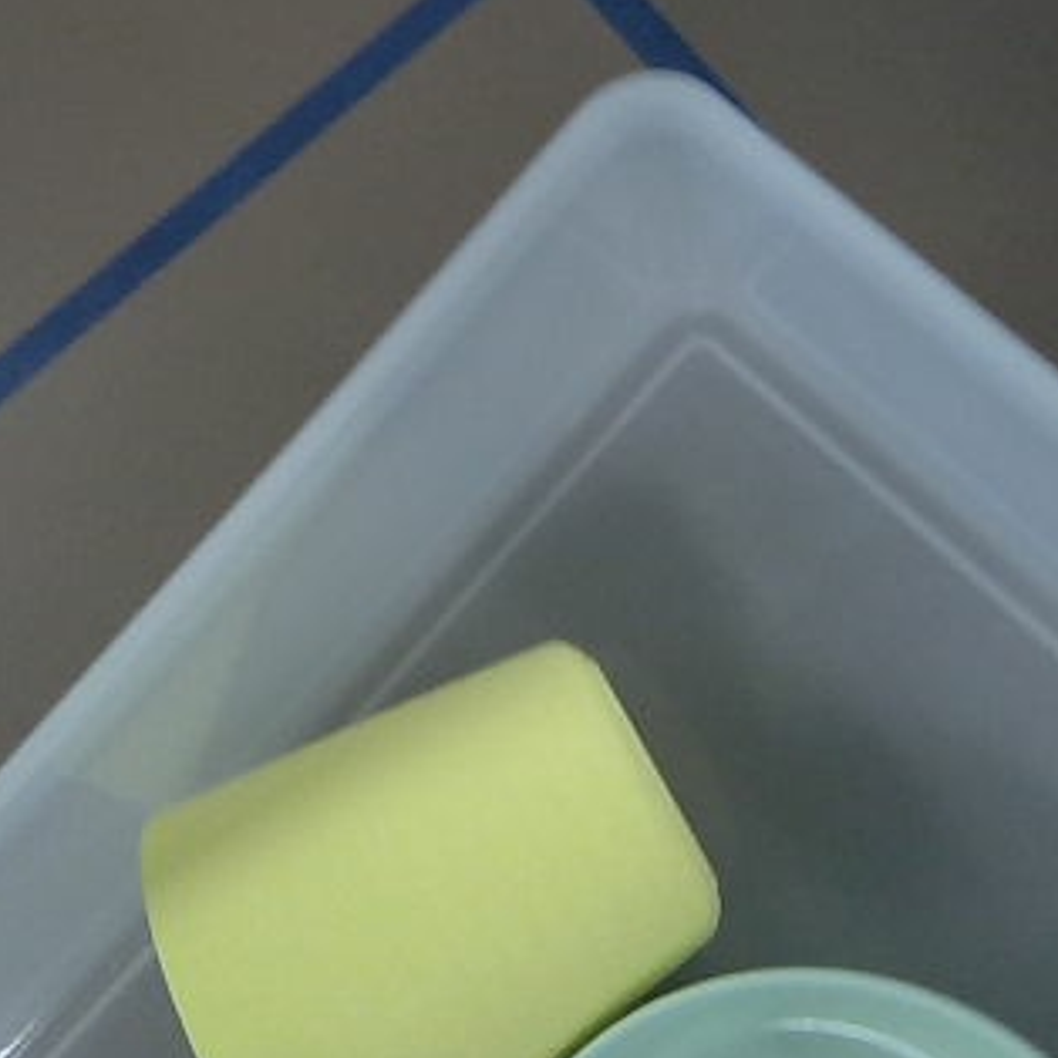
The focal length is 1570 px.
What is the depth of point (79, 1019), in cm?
32.4
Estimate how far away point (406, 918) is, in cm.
25.2
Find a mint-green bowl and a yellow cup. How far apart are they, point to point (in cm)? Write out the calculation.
Mint-green bowl: pixel (776, 1042), depth ≈ 29.0 cm
Yellow cup: pixel (402, 914), depth ≈ 25.2 cm
Gap in the image plane ≈ 7.7 cm
Depth gap = 29.0 - 25.2 = 3.8 cm
Total distance = sqrt(gap in the image plane^2 + depth gap^2) = sqrt(7.7^2 + 3.8^2) = 8.6 cm
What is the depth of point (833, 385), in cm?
31.8
